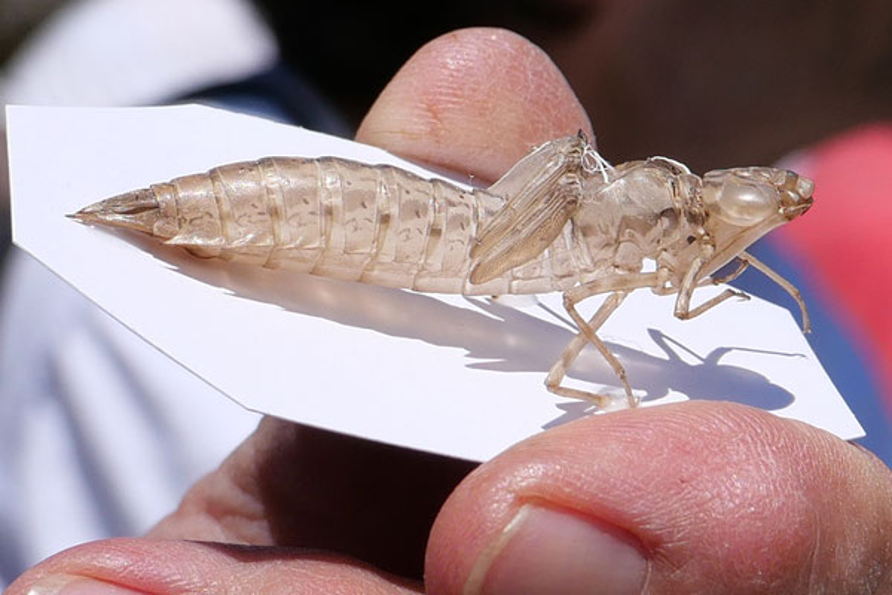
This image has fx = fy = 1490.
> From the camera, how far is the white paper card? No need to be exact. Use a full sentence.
In camera coordinates, the white paper card has a depth of 4 inches.
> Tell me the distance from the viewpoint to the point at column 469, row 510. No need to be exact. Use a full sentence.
The range from the camera to the point at column 469, row 510 is 3 inches.
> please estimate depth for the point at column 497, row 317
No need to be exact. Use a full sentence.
From where the picture was taken, the point at column 497, row 317 is about 4 inches away.
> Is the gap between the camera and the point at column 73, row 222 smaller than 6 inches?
yes
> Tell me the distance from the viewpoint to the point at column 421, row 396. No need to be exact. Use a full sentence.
Judging by eye, the point at column 421, row 396 is 3 inches from the camera.
